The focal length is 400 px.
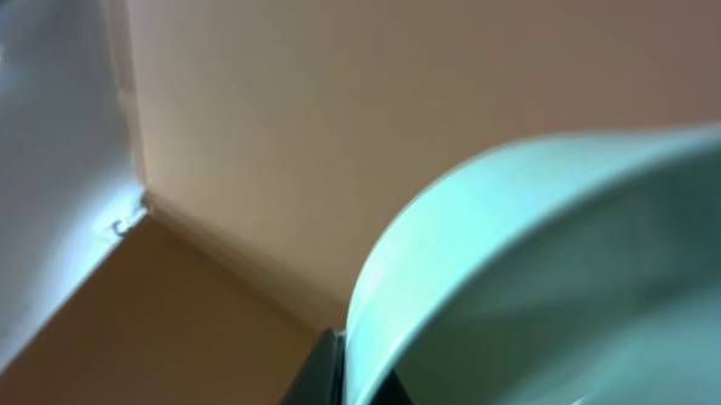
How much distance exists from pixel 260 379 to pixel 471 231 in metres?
1.16

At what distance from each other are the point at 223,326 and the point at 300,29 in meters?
0.90

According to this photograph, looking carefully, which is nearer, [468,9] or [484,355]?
[484,355]

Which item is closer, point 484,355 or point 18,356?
point 484,355

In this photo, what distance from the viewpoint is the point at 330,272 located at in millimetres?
776

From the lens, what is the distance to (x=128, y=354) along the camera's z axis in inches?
38.43

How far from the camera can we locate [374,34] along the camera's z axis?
16.08 inches

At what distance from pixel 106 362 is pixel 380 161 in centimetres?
89.7

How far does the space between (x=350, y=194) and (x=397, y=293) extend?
518 millimetres

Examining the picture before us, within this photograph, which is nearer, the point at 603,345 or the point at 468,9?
the point at 603,345

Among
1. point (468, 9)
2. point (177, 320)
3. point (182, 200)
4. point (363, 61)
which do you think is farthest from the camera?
point (177, 320)

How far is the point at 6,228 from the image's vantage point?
3.264 feet

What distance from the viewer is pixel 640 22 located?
28.9 cm

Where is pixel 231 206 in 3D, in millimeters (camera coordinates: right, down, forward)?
(-256, 8, 779)

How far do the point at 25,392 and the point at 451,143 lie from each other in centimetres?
106.6

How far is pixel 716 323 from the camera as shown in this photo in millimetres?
122

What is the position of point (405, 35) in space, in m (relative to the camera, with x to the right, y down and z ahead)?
(0.044, -0.165, 0.392)

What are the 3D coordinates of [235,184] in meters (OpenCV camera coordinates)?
(-0.230, -0.033, 0.721)

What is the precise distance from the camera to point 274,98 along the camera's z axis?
53.3cm

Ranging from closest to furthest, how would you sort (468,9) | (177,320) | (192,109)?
(468,9) → (192,109) → (177,320)

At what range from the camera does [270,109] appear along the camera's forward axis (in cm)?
55.0

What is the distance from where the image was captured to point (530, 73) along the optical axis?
1.149ft
